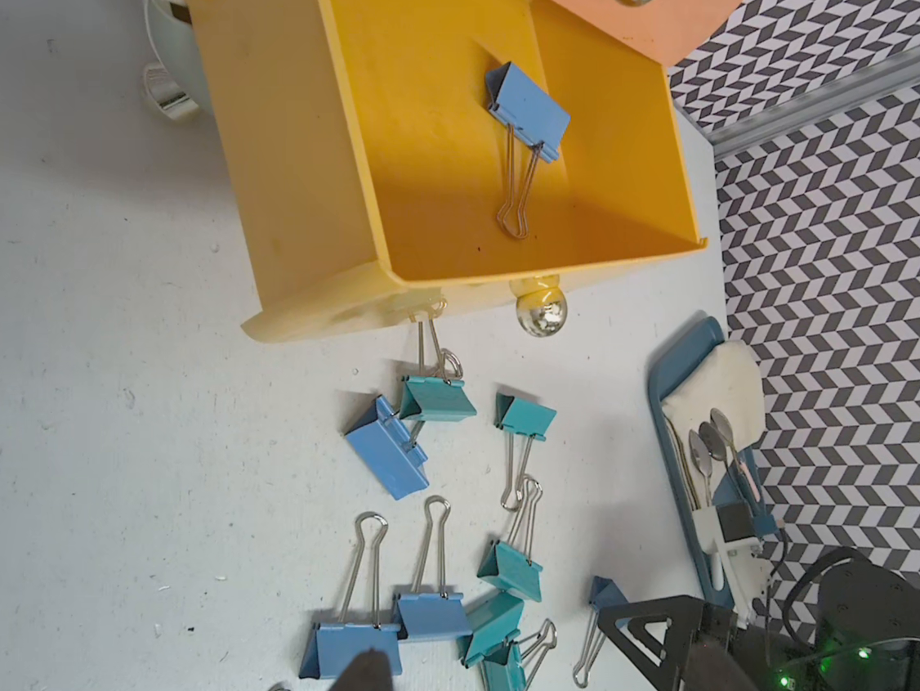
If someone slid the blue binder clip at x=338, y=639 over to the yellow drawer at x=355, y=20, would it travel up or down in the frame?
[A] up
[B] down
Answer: A
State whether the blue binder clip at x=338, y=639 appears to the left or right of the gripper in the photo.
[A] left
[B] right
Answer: A
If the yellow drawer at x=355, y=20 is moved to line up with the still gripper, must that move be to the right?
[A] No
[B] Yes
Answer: B
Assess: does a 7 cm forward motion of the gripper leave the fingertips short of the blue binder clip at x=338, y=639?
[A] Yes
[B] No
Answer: A
